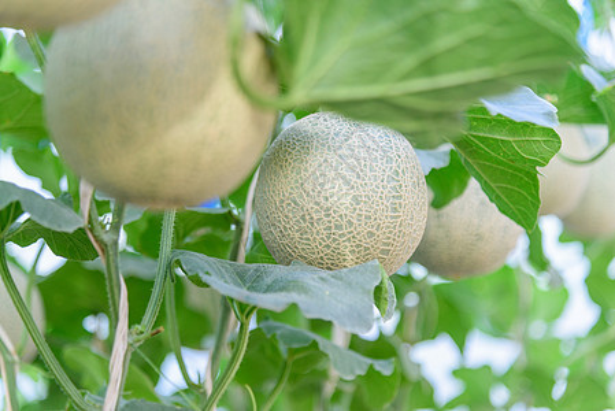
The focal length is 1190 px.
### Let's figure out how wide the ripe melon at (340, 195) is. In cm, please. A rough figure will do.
14

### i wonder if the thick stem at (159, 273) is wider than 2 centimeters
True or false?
False.

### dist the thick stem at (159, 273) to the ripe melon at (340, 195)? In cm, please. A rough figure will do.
16

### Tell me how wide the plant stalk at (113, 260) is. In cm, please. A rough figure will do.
1

